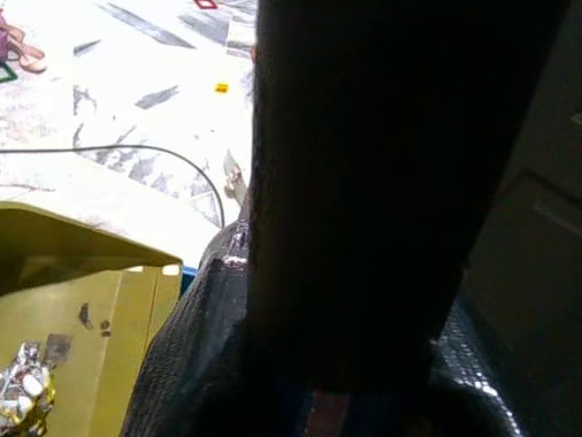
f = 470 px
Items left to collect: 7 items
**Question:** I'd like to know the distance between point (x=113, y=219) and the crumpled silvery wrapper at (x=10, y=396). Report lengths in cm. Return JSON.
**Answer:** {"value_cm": 53.5}

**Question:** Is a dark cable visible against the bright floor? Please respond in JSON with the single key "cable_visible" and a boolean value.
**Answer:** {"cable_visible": true}

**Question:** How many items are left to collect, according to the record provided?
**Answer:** 7 items

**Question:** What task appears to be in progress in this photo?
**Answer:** The task is not clear, though it may involve placing litter into a yellowish container.

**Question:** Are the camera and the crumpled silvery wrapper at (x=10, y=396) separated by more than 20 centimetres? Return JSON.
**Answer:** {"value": true}

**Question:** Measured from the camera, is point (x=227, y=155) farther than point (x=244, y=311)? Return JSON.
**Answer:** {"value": true}

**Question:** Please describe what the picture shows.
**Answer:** A large dark object fills the centre of the view, with a yellowish container holding crumpled shiny material at the lower left and a brightly lit, grey-patterned floor crossed by a dark cable behind it.

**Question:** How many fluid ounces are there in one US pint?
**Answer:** 16 US fluid ounces

